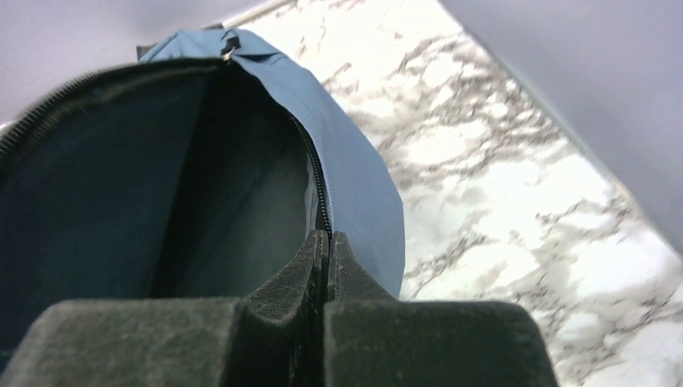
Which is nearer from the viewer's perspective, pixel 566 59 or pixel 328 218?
pixel 328 218

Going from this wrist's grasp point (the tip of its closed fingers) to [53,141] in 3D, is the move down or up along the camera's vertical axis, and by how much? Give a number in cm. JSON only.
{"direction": "up", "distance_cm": 4.0}

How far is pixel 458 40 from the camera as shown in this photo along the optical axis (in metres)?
0.501

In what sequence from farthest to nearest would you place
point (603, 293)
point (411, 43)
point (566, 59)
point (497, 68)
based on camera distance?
1. point (411, 43)
2. point (497, 68)
3. point (566, 59)
4. point (603, 293)

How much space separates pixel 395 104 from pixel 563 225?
249mm

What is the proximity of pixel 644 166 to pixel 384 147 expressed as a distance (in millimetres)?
282

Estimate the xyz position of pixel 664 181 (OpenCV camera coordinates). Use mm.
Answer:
(333, -14, 357)

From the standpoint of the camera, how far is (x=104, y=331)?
32mm

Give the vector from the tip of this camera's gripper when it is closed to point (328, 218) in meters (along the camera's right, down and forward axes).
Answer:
(-0.001, -0.009, 0.004)

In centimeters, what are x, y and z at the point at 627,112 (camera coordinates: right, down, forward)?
(30.4, -8.9, 36.8)

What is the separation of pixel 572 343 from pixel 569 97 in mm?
280

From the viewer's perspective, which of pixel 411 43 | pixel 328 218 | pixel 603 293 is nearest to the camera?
pixel 328 218

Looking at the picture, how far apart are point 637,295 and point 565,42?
285mm

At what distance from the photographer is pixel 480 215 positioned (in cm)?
39.1

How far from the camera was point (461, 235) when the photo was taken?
0.386 meters

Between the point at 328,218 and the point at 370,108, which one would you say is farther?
the point at 370,108

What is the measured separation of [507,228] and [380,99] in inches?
9.22

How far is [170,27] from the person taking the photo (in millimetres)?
584

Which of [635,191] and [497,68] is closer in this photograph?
[635,191]

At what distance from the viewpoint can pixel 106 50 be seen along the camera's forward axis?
570mm

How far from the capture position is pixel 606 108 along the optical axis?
1.272 feet

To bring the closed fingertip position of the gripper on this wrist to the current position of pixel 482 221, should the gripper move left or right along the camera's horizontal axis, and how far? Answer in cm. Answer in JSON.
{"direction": "right", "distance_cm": 16.1}

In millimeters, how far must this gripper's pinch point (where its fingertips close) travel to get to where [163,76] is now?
115

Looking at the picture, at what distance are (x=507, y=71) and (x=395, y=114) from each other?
0.529 feet

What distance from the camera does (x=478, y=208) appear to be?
1.296 feet

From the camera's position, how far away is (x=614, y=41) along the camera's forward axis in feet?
1.147

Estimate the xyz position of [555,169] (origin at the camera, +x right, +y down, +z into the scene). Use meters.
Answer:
(0.243, -0.030, 0.398)
